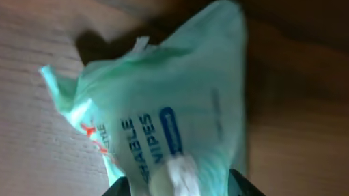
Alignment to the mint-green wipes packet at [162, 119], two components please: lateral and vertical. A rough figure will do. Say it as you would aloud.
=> Zero centimetres left, three centimetres up
